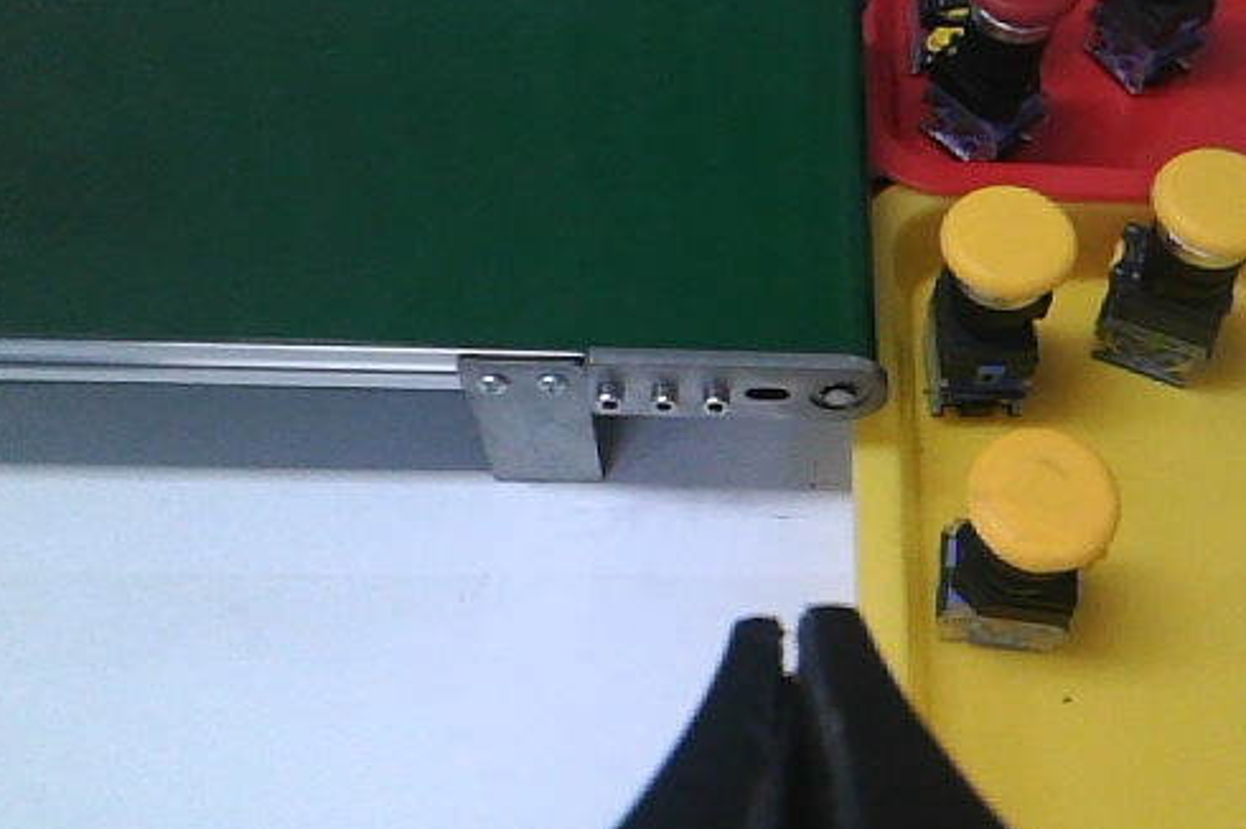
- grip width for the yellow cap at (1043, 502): 3.6 cm
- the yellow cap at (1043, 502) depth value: 30.3 cm
